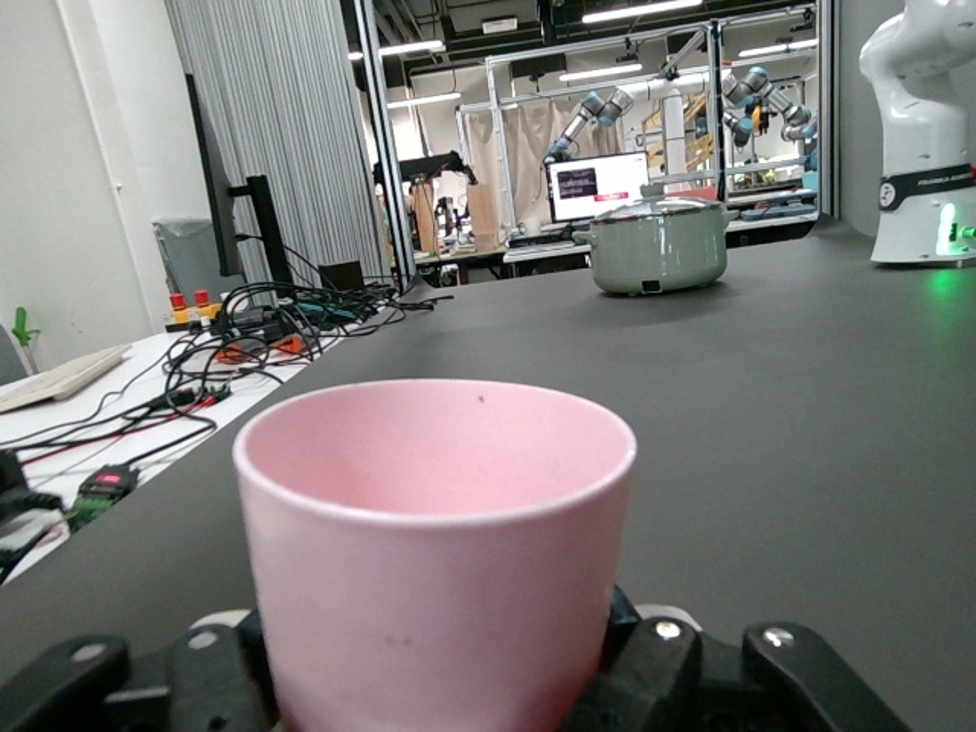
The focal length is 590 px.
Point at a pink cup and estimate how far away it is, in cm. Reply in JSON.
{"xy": [435, 522], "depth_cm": 7.7}
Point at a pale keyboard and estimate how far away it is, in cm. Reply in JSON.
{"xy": [69, 377], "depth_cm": 98.2}
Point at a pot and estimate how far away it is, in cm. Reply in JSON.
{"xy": [656, 244], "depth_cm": 99.9}
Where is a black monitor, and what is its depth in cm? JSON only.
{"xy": [221, 194], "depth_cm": 104.2}
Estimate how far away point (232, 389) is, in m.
0.829
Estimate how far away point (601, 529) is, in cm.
9.1
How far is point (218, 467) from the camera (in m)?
0.508
